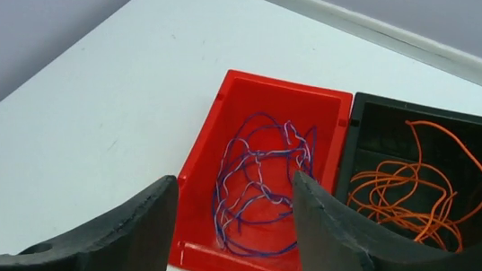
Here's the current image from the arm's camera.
The gap from the gripper tips to the adjoining black plastic bin seen at column 380, row 135 is around 22.6cm.
